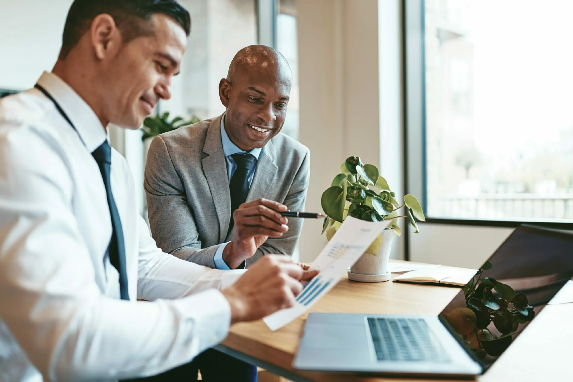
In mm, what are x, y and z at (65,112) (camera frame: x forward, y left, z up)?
(800, 403, 142)

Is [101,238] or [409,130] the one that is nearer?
[101,238]

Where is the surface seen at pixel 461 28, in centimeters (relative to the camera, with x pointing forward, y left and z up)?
(239, -95, 88)

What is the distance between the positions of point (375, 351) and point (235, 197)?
1.10m

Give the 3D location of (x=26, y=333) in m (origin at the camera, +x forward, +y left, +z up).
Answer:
(0.59, 0.35, -0.19)

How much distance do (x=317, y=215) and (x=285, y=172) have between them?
2.39 feet

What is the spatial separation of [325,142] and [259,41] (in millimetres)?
1342

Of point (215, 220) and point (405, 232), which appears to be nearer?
point (215, 220)

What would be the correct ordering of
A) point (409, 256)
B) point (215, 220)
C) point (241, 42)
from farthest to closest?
point (241, 42)
point (409, 256)
point (215, 220)

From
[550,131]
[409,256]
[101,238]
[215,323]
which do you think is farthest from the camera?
[409,256]

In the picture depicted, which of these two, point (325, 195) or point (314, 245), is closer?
point (325, 195)

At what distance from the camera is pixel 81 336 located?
1.92ft

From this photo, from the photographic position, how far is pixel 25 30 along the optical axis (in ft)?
12.8

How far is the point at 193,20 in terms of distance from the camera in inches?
175

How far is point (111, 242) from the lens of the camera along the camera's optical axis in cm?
85

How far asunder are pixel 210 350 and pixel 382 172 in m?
1.32

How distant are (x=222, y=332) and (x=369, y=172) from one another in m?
0.81

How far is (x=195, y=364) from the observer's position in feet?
5.04

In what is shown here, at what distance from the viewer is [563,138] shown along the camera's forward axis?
2.04 m

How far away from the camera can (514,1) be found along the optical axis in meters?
2.19

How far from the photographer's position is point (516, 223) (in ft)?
6.51

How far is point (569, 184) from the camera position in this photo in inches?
79.7

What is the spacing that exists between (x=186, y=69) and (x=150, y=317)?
4.41 metres
